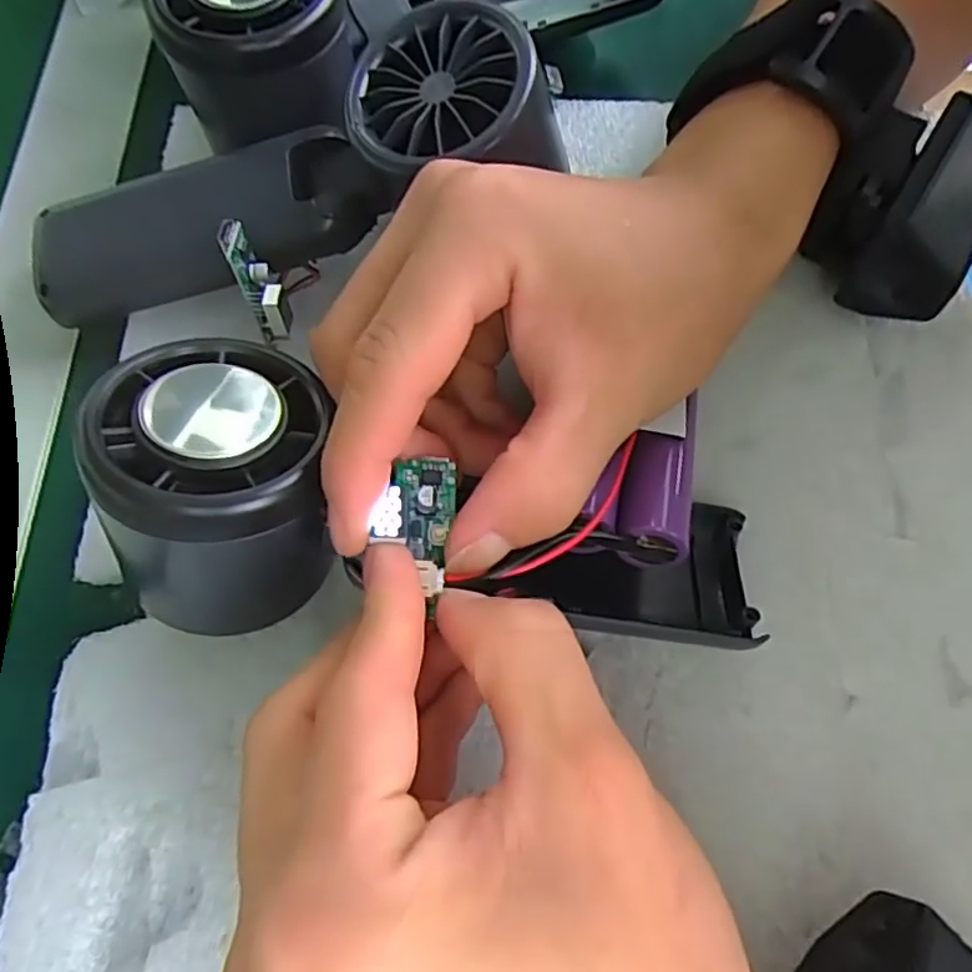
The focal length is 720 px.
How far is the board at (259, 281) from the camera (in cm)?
20.4
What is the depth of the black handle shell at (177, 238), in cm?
22.5
